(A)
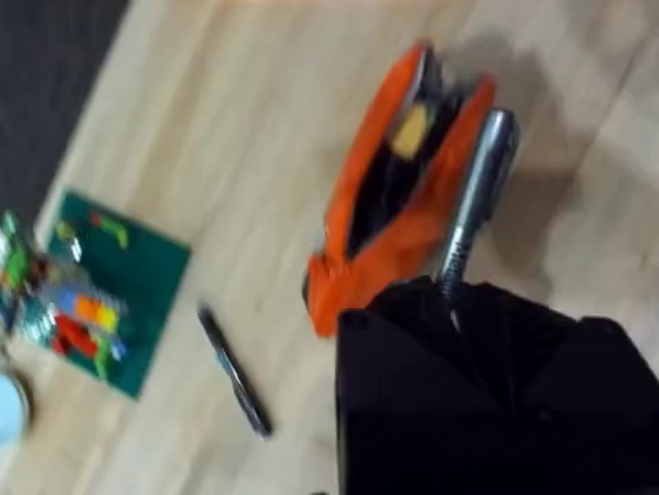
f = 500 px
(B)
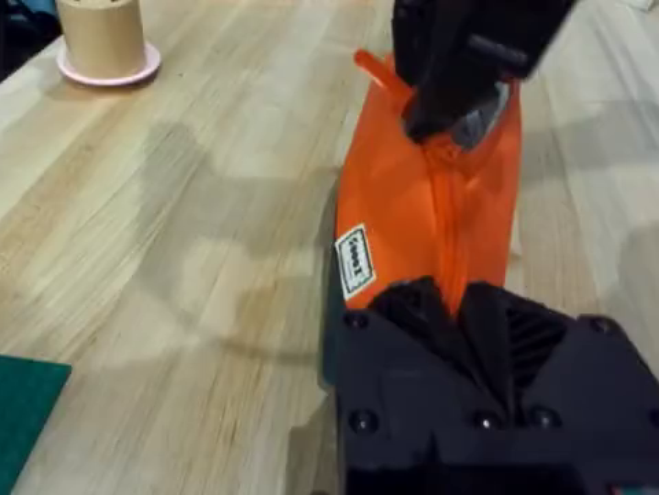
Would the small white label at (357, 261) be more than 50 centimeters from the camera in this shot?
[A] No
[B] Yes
[A] No
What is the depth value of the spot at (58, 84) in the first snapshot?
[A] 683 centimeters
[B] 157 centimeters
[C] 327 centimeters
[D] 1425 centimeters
[B] 157 centimeters
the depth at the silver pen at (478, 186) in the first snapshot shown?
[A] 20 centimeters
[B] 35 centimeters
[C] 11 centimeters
[A] 20 centimeters
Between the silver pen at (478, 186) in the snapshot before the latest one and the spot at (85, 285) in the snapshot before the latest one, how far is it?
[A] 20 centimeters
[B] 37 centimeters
[B] 37 centimeters
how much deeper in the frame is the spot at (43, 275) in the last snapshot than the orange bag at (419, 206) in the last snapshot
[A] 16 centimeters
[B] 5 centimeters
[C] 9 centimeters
[B] 5 centimeters
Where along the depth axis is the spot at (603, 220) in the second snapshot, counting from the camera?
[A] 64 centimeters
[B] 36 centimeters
[B] 36 centimeters
